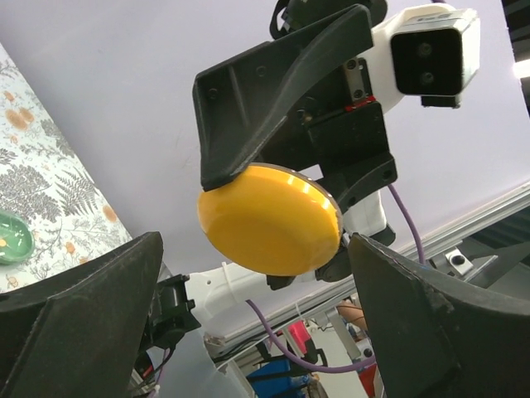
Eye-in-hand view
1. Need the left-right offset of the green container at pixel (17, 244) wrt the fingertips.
Probably 12.3 in left.
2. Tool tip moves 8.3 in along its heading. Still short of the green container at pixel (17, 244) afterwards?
no
